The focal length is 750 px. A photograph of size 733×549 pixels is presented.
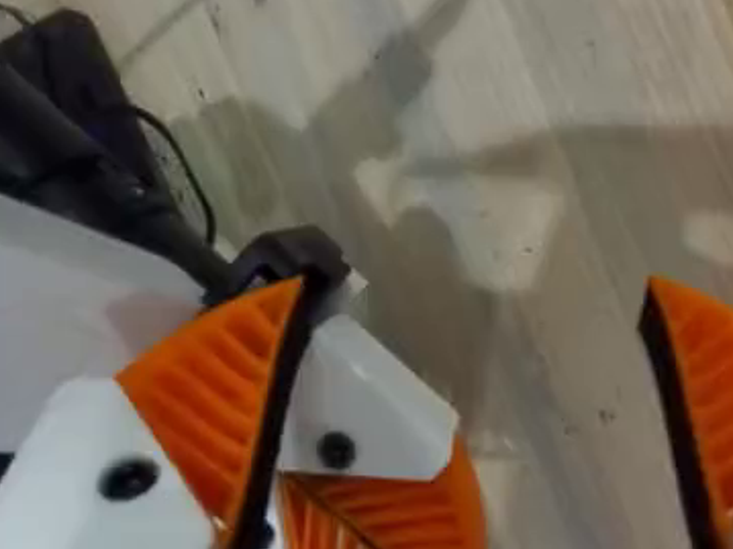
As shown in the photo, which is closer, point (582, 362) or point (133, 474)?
point (133, 474)

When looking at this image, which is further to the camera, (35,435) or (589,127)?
(589,127)

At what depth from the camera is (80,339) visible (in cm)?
18.6

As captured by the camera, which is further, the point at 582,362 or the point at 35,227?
the point at 582,362

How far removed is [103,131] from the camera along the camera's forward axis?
1.308 ft

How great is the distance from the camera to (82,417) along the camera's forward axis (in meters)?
0.133

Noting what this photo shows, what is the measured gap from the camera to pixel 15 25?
0.419m

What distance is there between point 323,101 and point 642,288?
0.182 meters

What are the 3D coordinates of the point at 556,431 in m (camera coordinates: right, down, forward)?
(0.096, 0.080, 0.370)

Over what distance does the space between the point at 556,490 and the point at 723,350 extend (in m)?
0.257

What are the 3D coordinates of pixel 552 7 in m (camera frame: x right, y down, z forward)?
(0.087, -0.125, 0.343)

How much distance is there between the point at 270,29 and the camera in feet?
1.252

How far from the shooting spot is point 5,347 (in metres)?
0.175

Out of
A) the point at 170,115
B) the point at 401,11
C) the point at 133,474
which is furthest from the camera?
the point at 170,115

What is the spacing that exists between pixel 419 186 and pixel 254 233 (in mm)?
92

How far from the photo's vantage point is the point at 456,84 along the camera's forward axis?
1.181 ft

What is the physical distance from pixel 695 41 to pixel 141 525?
1.037ft

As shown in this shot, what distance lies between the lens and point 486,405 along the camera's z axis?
0.378 metres

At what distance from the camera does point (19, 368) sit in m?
0.180

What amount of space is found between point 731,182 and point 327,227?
0.650ft

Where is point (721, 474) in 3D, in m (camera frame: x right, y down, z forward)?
(0.057, 0.032, 0.114)

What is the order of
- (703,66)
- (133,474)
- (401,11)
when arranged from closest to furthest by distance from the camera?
(133,474), (703,66), (401,11)

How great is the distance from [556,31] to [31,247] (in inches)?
10.24
